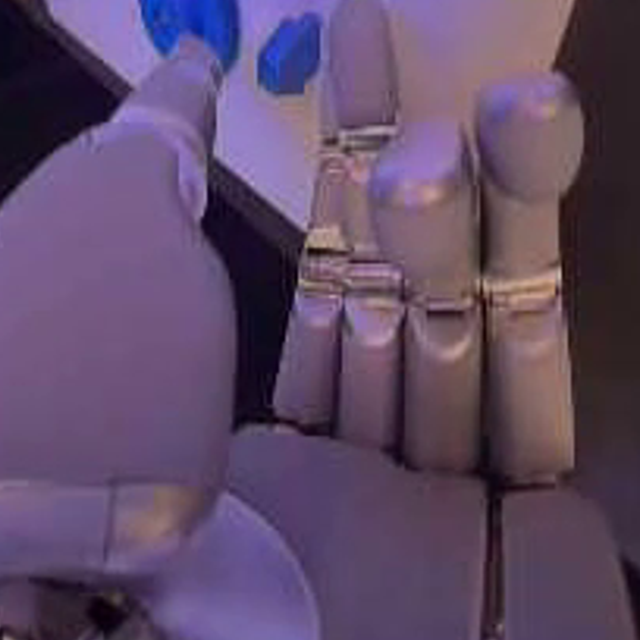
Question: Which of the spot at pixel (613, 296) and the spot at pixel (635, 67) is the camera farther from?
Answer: spot at pixel (613, 296)

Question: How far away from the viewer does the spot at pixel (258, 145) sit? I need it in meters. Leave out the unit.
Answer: 0.189

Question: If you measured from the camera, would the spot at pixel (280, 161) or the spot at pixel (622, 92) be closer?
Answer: spot at pixel (622, 92)

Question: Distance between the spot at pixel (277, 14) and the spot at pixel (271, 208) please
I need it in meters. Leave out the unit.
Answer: 0.086

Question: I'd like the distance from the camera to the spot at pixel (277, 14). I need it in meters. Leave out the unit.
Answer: 0.137

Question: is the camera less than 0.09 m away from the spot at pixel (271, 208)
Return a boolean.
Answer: false

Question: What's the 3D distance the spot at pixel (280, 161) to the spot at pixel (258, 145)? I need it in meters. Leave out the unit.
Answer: 0.014

